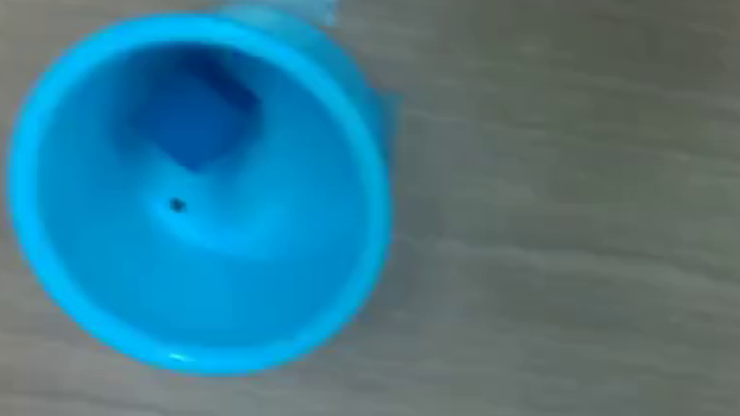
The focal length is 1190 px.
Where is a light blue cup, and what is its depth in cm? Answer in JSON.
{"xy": [219, 268], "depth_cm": 38.2}
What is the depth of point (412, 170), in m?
0.390
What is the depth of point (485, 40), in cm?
37.7
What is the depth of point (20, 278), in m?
0.403
